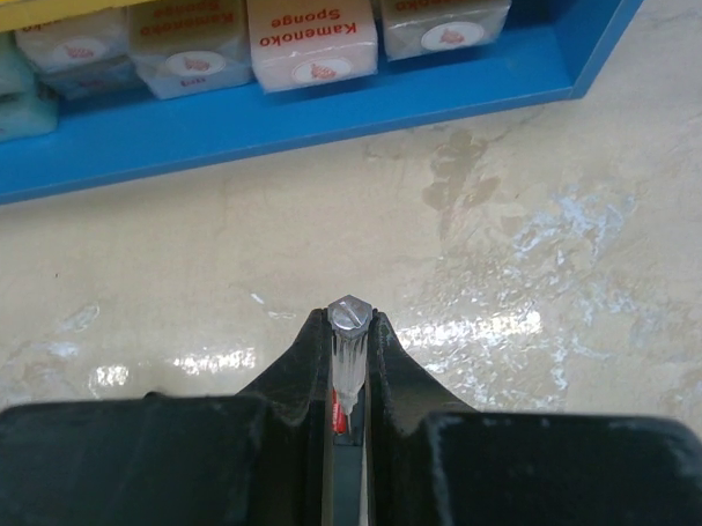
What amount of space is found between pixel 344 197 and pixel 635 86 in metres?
0.20

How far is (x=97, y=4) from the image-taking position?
182 millimetres

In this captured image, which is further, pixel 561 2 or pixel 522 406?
pixel 561 2

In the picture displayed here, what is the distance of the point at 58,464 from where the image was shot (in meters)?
0.03

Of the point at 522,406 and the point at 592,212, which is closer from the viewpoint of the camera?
the point at 522,406

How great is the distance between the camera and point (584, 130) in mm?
288

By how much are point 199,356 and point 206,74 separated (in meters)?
0.17

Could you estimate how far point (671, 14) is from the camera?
0.997 feet

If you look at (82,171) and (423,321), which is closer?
(423,321)

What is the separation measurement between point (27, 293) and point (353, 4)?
0.898ft

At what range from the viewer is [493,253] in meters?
0.27

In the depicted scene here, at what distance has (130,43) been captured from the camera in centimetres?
25.9

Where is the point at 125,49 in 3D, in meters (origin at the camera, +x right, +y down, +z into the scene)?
(-0.140, -0.133, 0.281)

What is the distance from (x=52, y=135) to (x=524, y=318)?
335 mm

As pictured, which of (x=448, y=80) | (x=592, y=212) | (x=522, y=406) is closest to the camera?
(x=522, y=406)

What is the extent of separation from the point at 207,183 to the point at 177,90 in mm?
64

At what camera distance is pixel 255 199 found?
0.981 feet

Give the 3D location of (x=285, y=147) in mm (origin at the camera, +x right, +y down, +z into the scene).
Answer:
(-44, -76, 302)

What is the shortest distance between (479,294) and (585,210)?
8.4 centimetres

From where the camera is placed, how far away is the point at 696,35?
29.8 cm

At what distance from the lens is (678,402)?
23.9 centimetres

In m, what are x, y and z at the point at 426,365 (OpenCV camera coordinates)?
(0.043, 0.059, 0.259)

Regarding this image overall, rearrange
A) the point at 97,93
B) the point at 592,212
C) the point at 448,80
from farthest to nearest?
the point at 97,93 > the point at 448,80 > the point at 592,212
